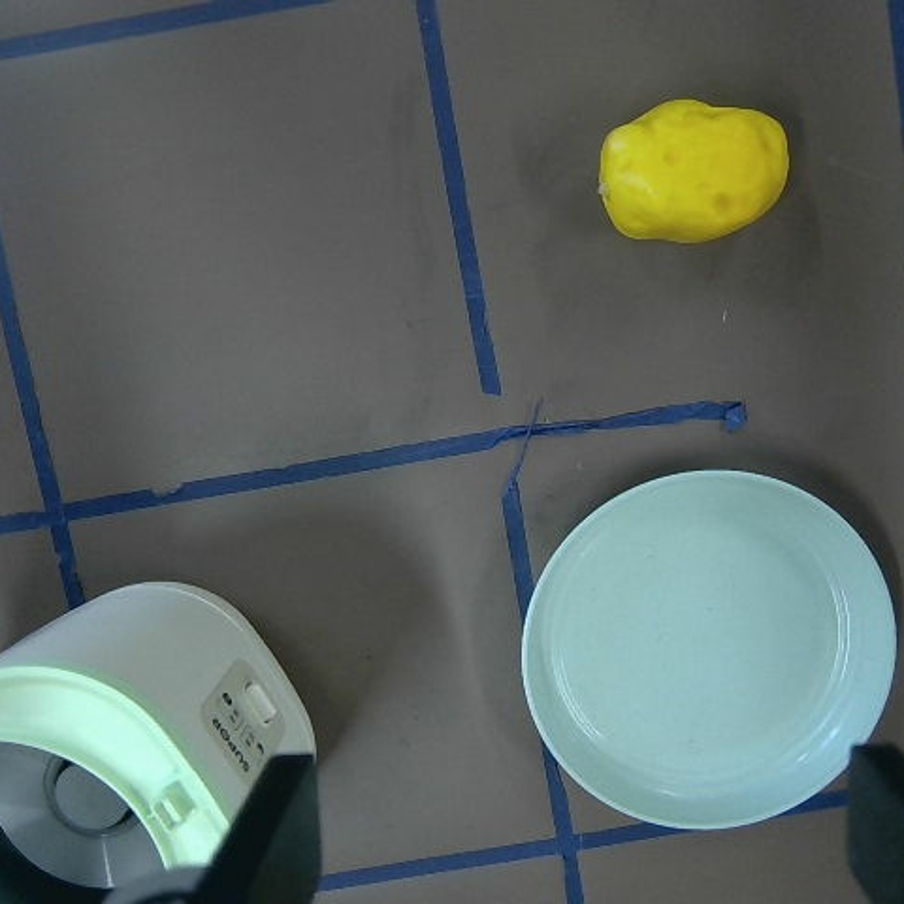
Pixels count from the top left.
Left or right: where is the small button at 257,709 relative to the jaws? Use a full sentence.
For alignment with the small button at 257,709, the direction of travel is left.
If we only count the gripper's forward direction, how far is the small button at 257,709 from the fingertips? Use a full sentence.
Looking down the gripper's axis, the fingertips are behind the small button at 257,709 by 241 millimeters.
